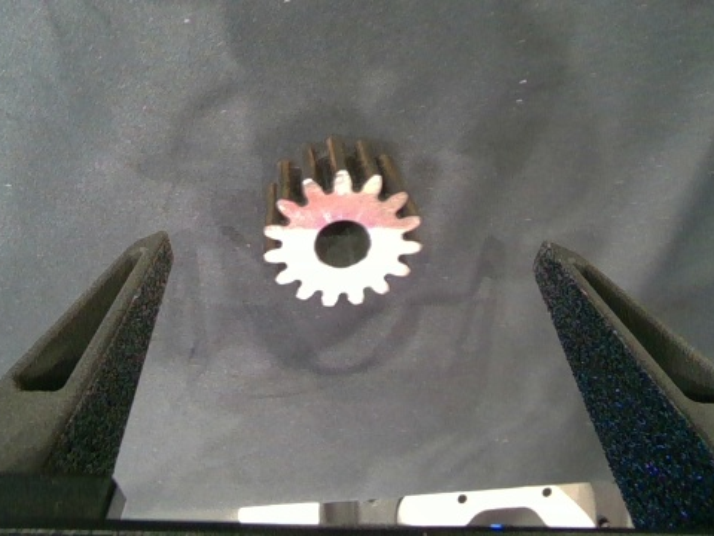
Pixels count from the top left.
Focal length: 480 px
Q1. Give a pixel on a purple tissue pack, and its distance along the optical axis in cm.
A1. not in view

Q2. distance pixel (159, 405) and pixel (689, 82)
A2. 20.7 centimetres

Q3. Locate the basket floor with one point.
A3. can't see any basket floor

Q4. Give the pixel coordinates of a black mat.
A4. (17, 119)

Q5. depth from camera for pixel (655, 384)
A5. 8.4 centimetres

